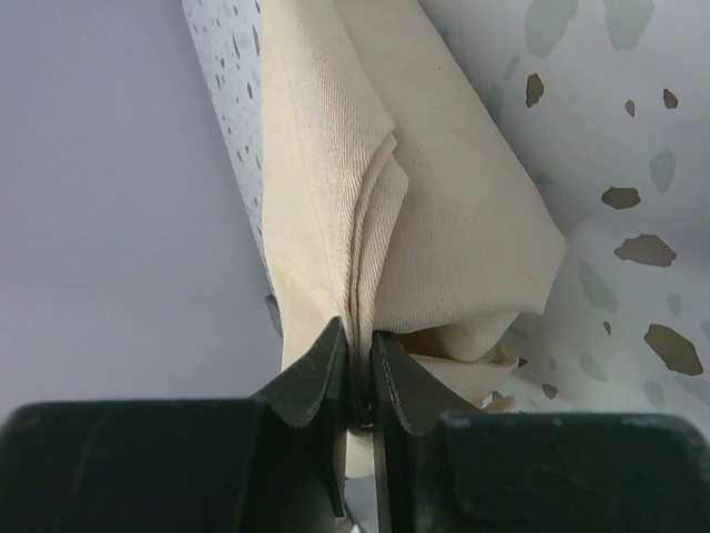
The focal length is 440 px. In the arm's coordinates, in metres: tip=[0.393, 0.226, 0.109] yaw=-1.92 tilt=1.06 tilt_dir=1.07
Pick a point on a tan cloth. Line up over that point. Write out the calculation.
Tan cloth: at (407, 224)
Spot straight below the gripper: (556, 240)
Gap right in the image ≈ -0.010 m
Gap up in the image ≈ 0.027 m
Image right, in the arm's axes = (cos(yaw), sin(yaw)) = (cos(-1.92), sin(-1.92)) = (-0.342, -0.940)
Image up, in the arm's axes = (-sin(yaw), cos(yaw)) = (0.940, -0.342)
Move = gap right × image right + gap up × image up = -0.010 × (-0.342, -0.940) + 0.027 × (0.940, -0.342) = (0.029, 0.000) m
New position = tip + move = (0.393, 0.226) + (0.029, 0.000) = (0.422, 0.226) m
Length of the move = √(0.029² + 0.000²) = 0.029 m
Lined up already (within 0.02 m)? 0.029 ≥ 0.02, so no
